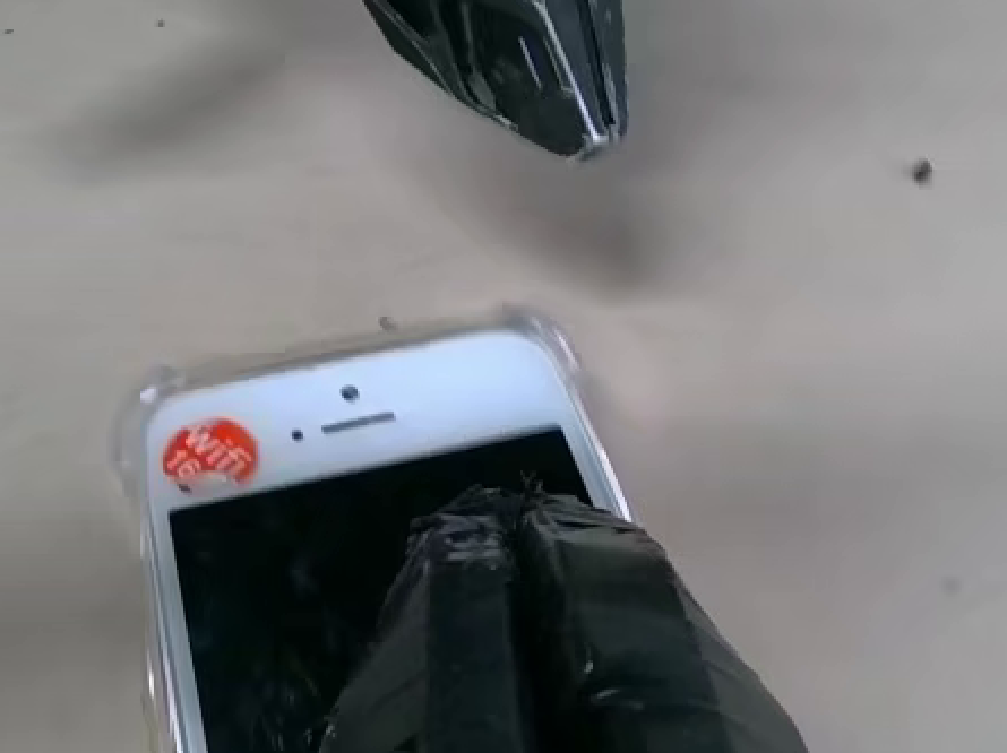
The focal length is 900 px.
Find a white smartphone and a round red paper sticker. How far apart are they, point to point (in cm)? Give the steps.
White smartphone: at (286, 478), depth ~ 10.9 cm
Round red paper sticker: at (211, 451), depth ~ 11.1 cm
Difference across the image ~ 1.0 cm
Depth difference = 11.1 - 10.9 = 0.2 cm
Total distance = sqrt(difference across the image**2 + depth difference**2) = sqrt(1.0**2 + 0.2**2) = 1.0 cm
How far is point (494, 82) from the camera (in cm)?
10.9
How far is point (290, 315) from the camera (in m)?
0.119
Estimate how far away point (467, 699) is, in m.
0.060
